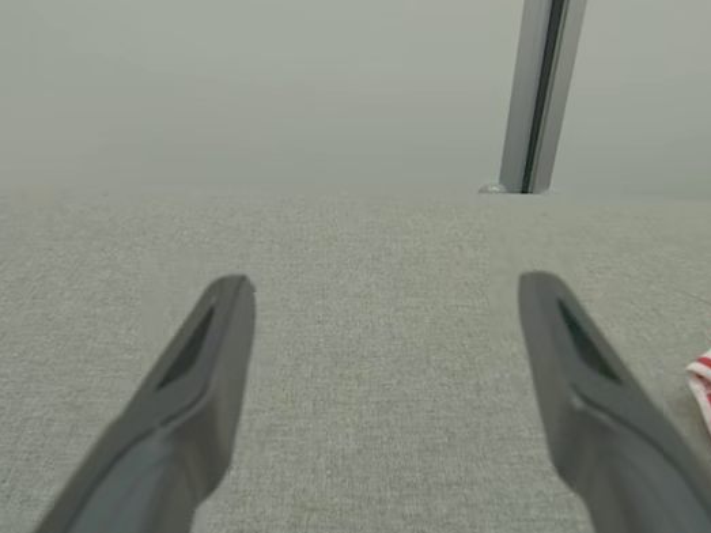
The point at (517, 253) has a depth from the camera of 38.6 centimeters.
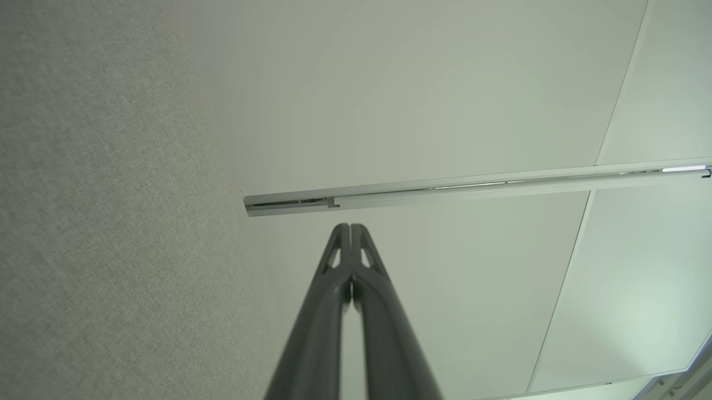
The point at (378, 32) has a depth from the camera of 53.7 centimeters.
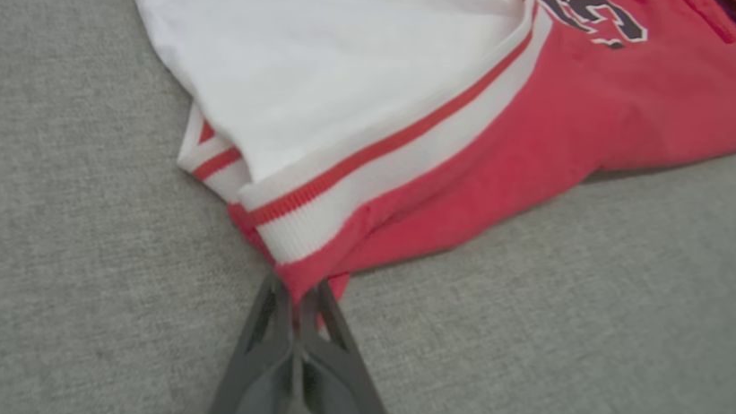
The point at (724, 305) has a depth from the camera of 16.5 centimeters.
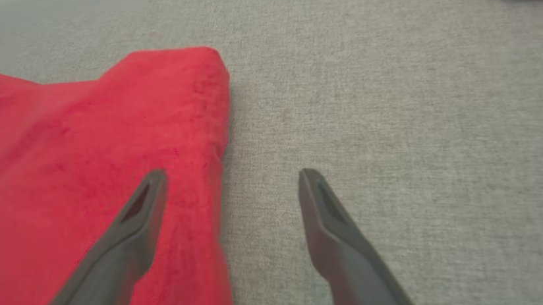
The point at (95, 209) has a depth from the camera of 12.1 centimeters.
